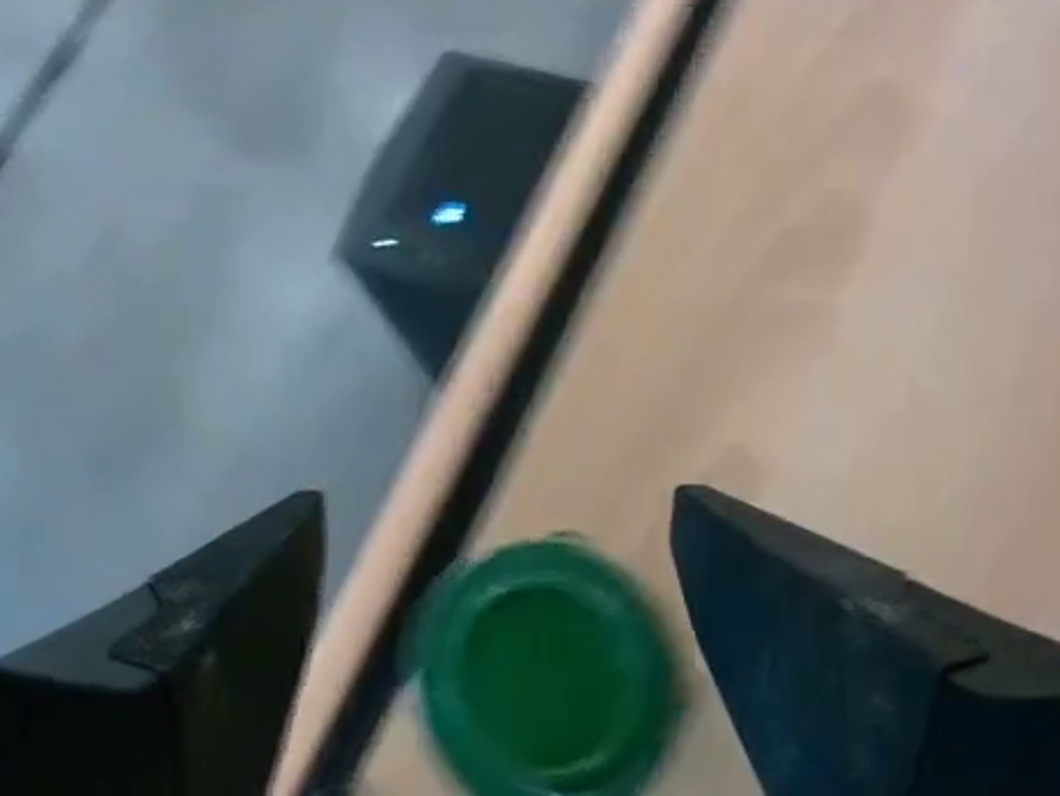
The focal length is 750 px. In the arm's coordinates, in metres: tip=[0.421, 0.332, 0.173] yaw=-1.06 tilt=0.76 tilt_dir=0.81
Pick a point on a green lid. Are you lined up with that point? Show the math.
Green lid: at (547, 661)
Going straight down, the gripper lands at: (517, 542)
Offset right in the picture ~ 0.004 m
Offset up in the picture ~ -0.019 m
Picture right, in the arm's axes = (cos(yaw), sin(yaw)) = (cos(-1.06), sin(-1.06)) = (0.489, -0.872)
Picture up, in the arm's axes = (-sin(yaw), cos(yaw)) = (0.872, 0.489)
Move = offset right * picture right + offset up * picture up = 0.004 * (0.489, -0.872) + (-0.019) * (0.872, 0.489) = (-0.015, -0.013) m
Target = tip + move = (0.421, 0.332) + (-0.015, -0.013) = (0.406, 0.319) m
Length of the move = sqrt((-0.015)**2 + (-0.013)**2) = 0.01985 m
Lined up (within 0.02 m)? 0.01985 < 0.02, so yes
